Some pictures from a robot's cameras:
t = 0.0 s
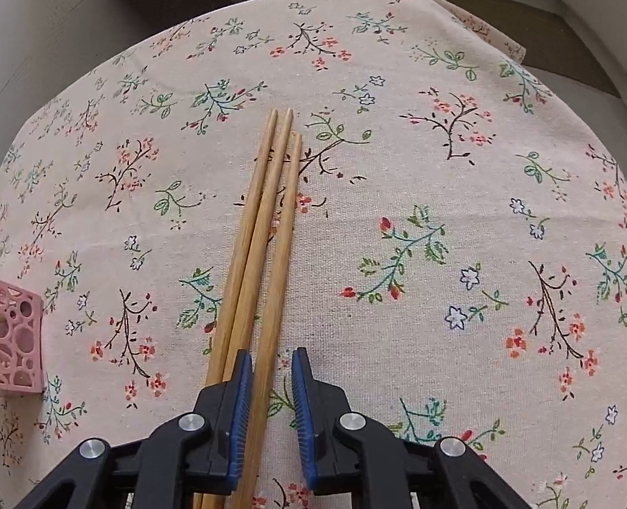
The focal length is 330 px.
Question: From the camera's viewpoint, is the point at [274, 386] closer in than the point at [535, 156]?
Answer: Yes

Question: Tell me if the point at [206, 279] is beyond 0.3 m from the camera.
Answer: No

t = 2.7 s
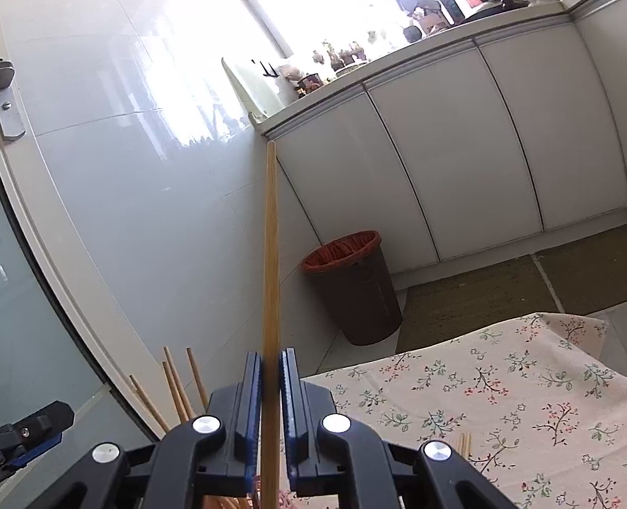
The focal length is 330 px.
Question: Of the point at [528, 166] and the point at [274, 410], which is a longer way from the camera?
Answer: The point at [528, 166]

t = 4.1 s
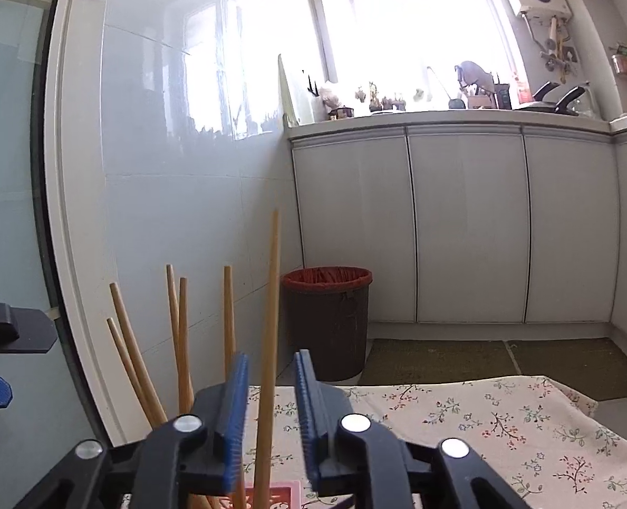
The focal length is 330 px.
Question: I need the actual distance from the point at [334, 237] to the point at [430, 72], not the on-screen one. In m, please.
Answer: ~1.149 m

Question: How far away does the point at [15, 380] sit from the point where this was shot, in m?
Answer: ~0.188 m

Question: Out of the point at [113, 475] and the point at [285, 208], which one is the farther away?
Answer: The point at [285, 208]

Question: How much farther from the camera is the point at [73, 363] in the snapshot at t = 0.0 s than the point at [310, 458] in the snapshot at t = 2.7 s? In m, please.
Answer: 0.071 m

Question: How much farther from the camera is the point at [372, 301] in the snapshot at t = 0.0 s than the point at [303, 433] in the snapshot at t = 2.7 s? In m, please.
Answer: 0.053 m

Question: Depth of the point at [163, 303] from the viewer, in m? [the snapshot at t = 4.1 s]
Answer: ~0.534 m

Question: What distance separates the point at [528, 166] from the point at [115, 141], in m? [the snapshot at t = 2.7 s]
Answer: ~1.134 m

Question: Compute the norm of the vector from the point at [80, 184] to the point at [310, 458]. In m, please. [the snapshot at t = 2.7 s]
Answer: ~0.644 m

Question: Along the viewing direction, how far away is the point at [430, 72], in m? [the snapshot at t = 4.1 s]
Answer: ~1.477 m

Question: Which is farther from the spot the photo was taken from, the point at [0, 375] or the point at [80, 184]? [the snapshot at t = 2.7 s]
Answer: The point at [80, 184]

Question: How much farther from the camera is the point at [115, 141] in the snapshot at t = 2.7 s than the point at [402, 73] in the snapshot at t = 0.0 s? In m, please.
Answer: 0.420 m

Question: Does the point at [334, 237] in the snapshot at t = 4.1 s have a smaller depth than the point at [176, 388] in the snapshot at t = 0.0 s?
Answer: No

